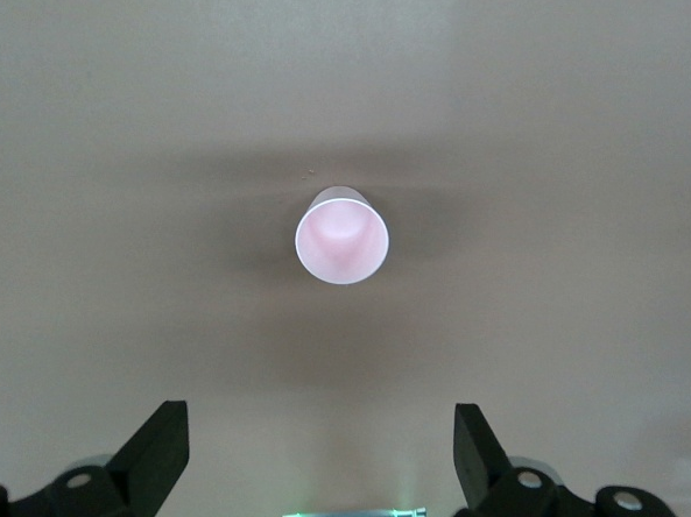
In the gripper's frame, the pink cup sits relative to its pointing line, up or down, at 3.9 cm up.
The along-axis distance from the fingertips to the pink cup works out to 29.4 cm.
